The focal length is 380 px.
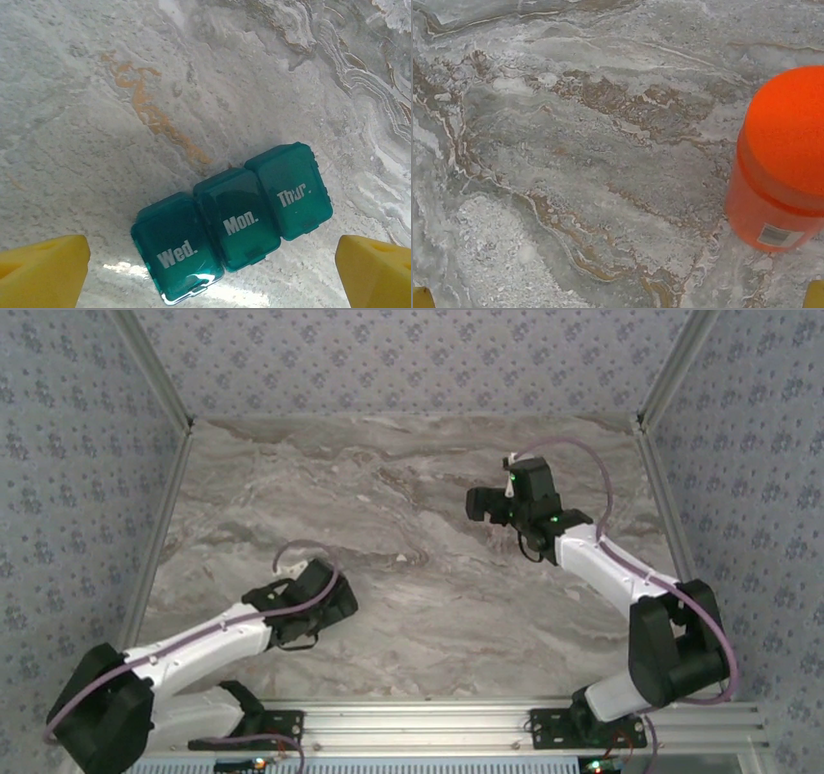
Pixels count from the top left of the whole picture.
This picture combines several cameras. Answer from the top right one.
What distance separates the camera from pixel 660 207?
9.46 inches

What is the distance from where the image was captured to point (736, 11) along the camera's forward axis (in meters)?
0.289

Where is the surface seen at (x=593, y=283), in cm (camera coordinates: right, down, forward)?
(-1.5, 8.0, 23.0)

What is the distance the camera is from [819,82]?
135mm

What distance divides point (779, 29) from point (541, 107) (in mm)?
186

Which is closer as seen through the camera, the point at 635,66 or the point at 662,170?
the point at 662,170

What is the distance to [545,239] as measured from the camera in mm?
247

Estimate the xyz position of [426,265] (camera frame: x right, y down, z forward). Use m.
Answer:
(-0.134, 0.077, 0.258)

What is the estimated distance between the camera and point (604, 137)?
26.9 cm

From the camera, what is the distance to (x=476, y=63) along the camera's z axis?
12.71 inches

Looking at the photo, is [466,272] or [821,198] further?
[466,272]

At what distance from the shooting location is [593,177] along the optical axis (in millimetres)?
258

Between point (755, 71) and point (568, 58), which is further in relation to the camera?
point (568, 58)

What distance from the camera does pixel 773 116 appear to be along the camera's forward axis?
13.3 centimetres

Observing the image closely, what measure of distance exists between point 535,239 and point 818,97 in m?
0.188

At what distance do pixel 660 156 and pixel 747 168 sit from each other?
0.113m

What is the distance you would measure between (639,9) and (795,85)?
0.666 feet
